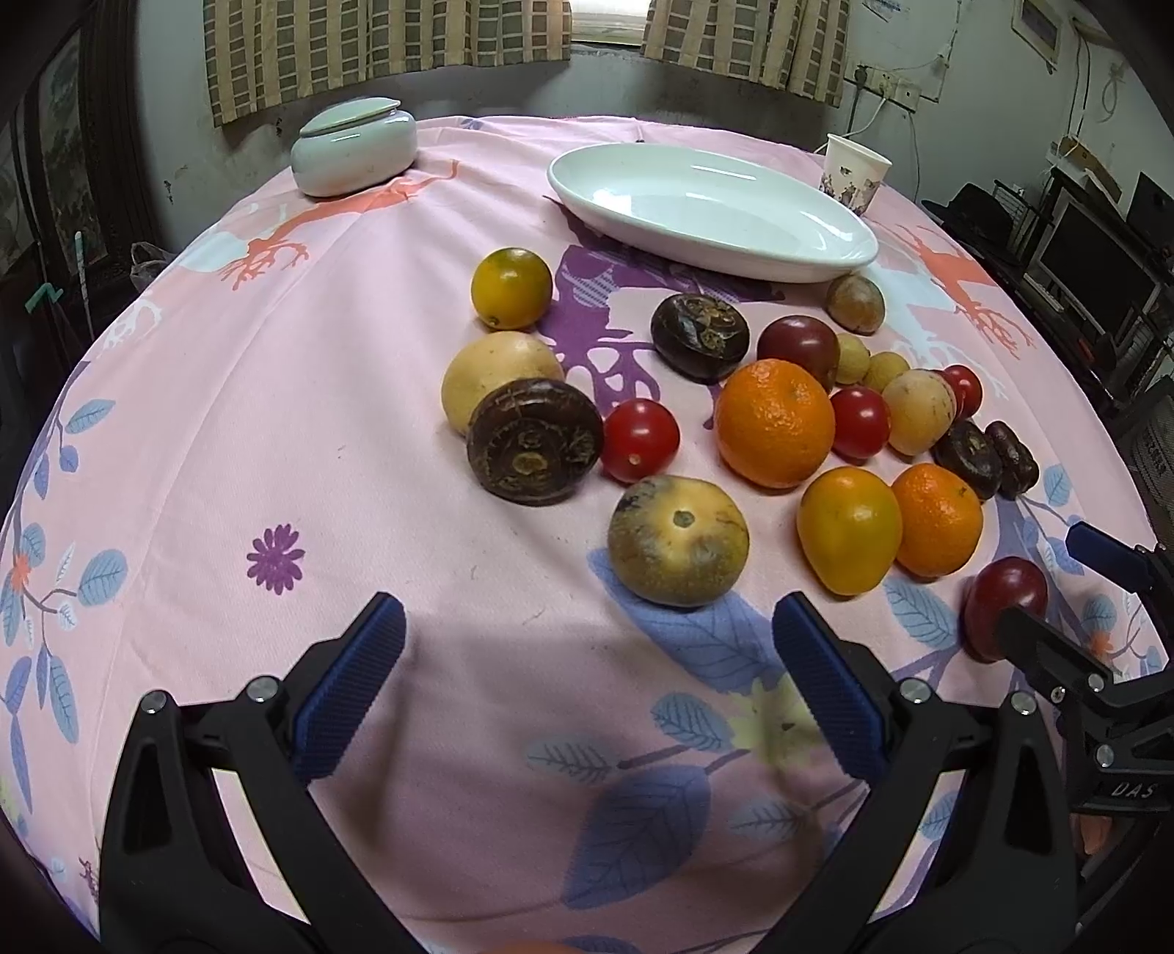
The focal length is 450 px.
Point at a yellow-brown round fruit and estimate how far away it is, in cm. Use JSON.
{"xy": [679, 538], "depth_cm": 11.8}
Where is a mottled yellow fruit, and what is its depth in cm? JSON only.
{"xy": [499, 359], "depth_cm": 15.2}
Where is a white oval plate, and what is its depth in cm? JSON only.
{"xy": [706, 210], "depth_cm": 31.1}
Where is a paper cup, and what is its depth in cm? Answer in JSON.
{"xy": [853, 170], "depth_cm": 30.8}
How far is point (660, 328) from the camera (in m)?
0.18
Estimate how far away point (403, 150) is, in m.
0.34
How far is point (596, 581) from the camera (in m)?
0.14
